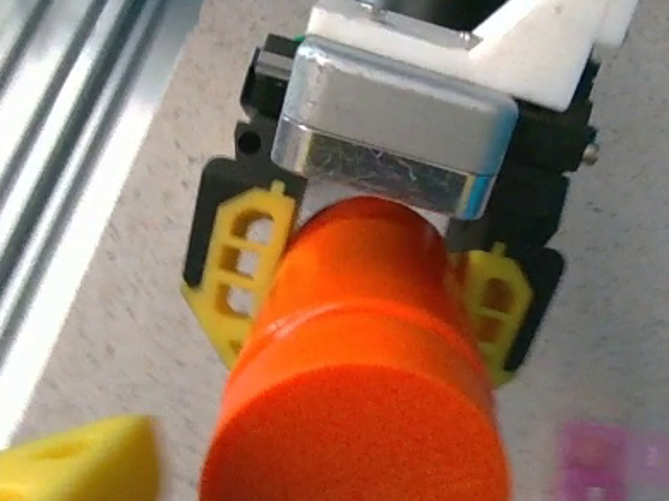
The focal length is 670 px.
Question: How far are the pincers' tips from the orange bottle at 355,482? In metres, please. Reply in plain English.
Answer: 0.017 m, roughly.

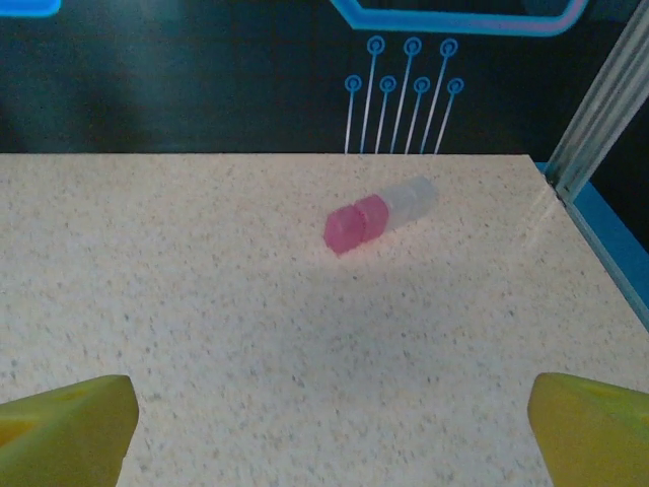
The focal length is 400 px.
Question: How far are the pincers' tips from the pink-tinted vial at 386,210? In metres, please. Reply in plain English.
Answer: 0.286 m, roughly.

